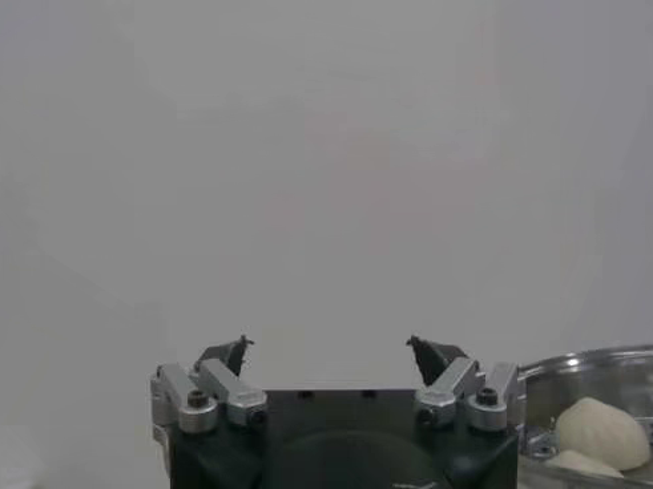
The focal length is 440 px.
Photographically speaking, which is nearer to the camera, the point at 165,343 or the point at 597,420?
the point at 597,420

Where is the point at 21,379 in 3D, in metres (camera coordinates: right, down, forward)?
(-0.466, 0.206, 0.641)

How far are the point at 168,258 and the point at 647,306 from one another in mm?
710

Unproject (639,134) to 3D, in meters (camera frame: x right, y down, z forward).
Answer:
(0.462, -0.162, 0.664)

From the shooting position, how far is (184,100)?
2.136 ft

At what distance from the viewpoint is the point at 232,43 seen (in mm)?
652

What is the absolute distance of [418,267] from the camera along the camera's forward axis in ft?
2.157

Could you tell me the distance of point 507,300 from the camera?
656 millimetres

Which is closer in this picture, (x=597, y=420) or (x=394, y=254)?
(x=597, y=420)

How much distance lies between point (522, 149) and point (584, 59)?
0.165 meters

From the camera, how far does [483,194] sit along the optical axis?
0.660m

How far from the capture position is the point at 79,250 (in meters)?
0.646

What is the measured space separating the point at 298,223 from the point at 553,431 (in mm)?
406

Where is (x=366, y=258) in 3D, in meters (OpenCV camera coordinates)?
(0.058, 0.021, 0.657)

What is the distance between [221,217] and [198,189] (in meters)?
0.054

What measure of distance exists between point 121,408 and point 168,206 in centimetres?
31.4

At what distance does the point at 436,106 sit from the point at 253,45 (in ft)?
0.954

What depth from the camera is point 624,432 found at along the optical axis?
0.398 metres

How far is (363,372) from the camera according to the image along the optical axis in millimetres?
653

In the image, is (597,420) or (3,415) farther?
(3,415)

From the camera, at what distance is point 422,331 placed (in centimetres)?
65.5
